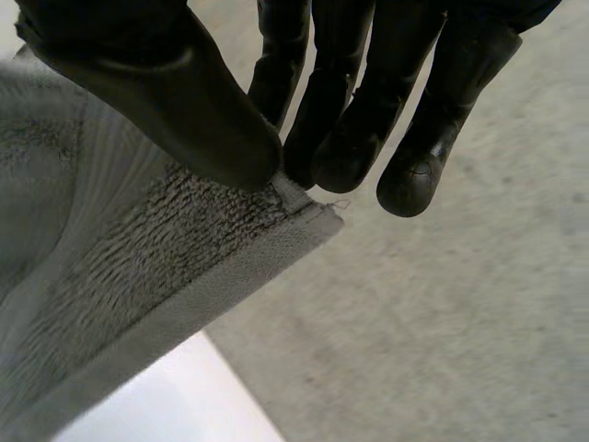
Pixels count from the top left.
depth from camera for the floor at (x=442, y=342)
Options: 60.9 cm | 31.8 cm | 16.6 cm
60.9 cm
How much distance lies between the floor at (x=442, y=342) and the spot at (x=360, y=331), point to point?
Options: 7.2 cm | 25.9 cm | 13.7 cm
13.7 cm
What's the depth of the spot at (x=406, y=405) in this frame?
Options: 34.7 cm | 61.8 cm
61.8 cm
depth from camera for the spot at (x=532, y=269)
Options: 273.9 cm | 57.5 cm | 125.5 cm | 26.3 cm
57.5 cm
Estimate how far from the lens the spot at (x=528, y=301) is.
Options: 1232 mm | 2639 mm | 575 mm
575 mm
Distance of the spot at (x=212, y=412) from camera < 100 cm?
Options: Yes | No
Yes
